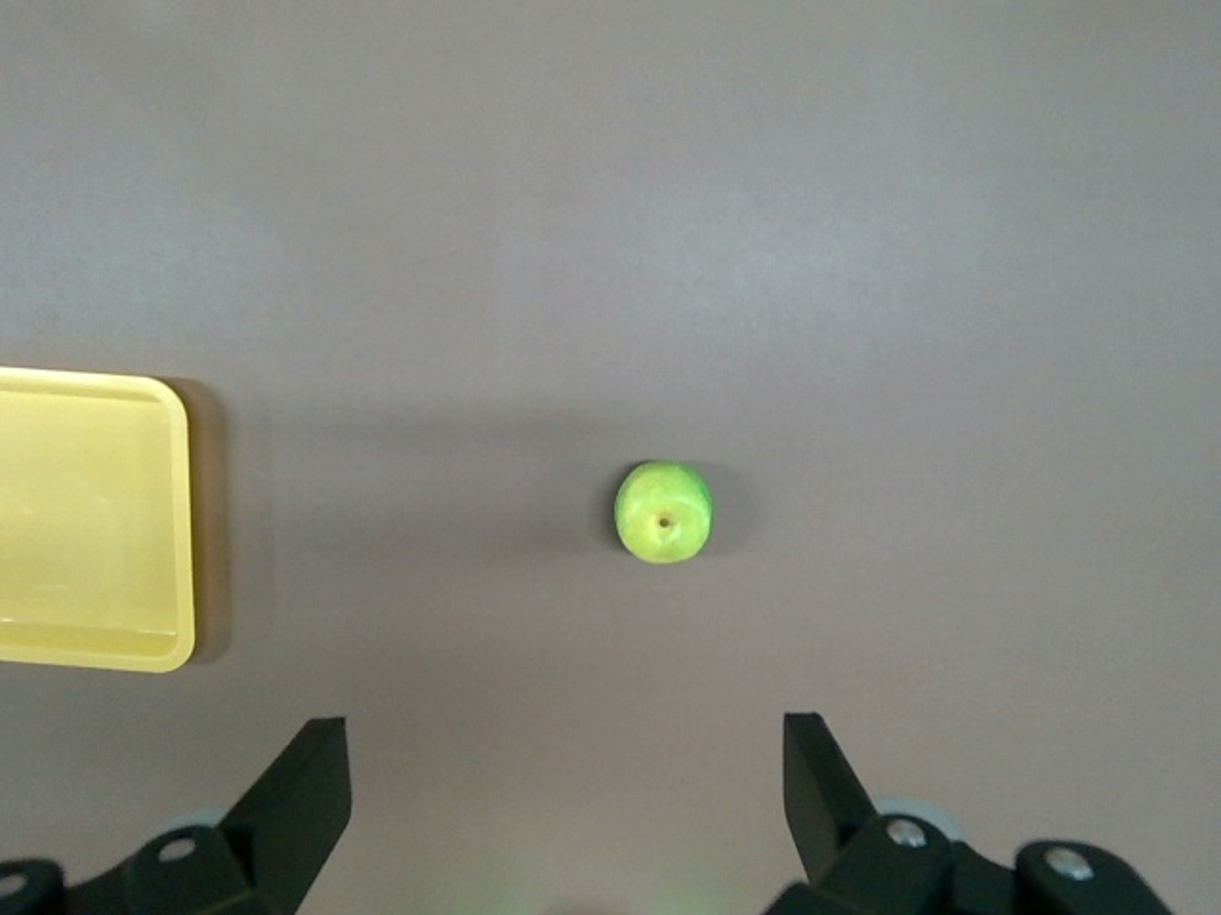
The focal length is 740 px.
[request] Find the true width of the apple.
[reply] Roughly 3.0in
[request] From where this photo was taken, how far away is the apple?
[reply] Roughly 22.5in
